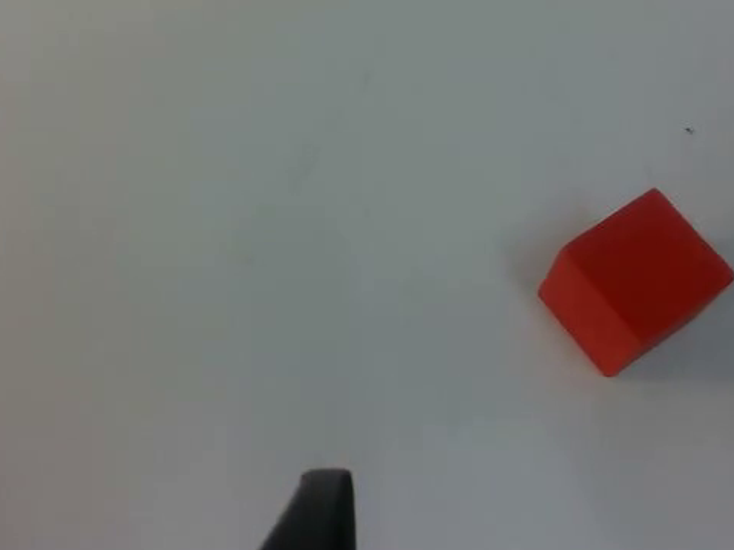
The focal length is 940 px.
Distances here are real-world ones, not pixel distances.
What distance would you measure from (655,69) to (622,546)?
231mm

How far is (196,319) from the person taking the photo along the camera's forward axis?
0.400 metres

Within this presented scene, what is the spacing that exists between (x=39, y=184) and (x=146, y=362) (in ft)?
0.327

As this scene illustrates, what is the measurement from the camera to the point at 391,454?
1.241ft

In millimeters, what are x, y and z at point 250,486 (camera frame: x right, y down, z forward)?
(-46, 83, 371)

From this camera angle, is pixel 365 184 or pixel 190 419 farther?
pixel 365 184

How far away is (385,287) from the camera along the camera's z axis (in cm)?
40.8

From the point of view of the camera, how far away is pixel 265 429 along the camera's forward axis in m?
0.381

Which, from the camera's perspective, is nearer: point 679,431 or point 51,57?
point 679,431

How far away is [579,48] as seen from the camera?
46.5cm

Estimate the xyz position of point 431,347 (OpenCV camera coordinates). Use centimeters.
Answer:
(2.7, 3.1, 39.8)

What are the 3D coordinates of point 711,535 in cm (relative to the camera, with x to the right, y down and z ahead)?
(13.5, 10.2, 36.9)

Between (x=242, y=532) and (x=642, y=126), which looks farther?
(x=642, y=126)

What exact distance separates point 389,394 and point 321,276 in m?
0.061

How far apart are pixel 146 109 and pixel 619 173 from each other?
22.3 cm

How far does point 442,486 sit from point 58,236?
0.645ft

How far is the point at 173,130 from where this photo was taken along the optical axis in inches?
17.23

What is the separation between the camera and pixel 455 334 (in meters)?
0.400

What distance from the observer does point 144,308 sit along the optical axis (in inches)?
15.78

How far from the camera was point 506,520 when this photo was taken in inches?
14.52

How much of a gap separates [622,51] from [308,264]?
0.193 m
